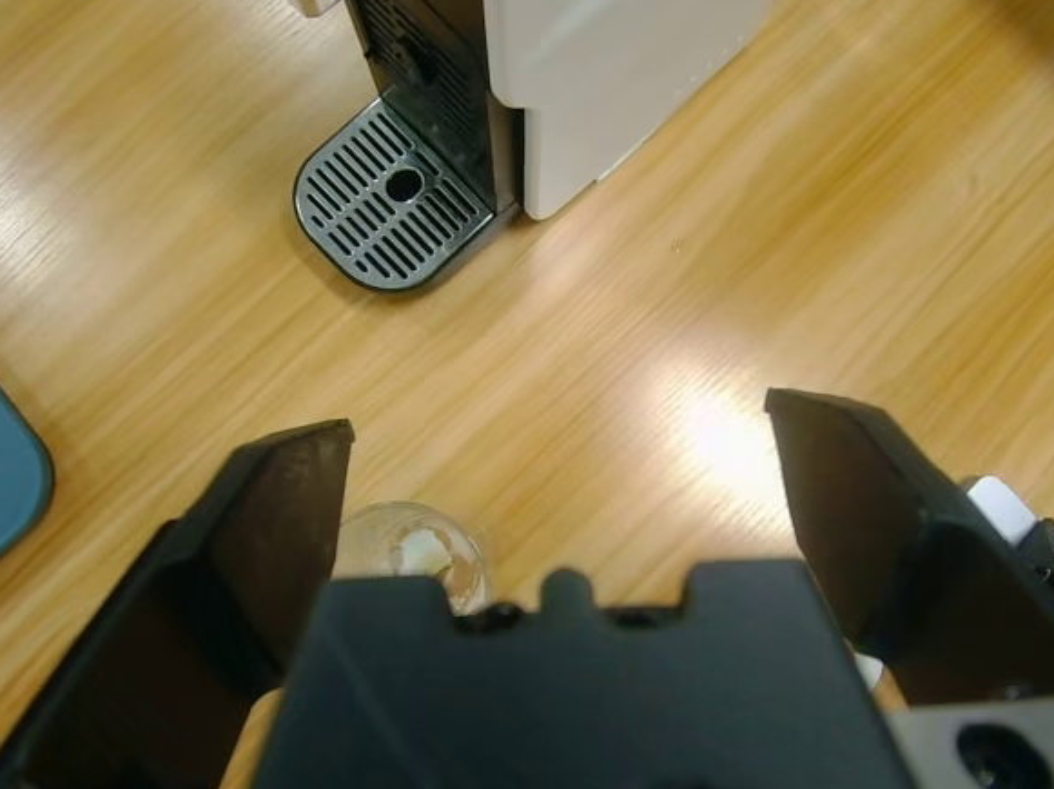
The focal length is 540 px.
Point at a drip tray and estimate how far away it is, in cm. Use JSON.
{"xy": [381, 204], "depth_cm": 26.8}
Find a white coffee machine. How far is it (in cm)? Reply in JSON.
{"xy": [517, 95], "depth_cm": 18.2}
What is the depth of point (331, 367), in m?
0.285
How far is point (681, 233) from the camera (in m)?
0.301
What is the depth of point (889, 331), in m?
0.306
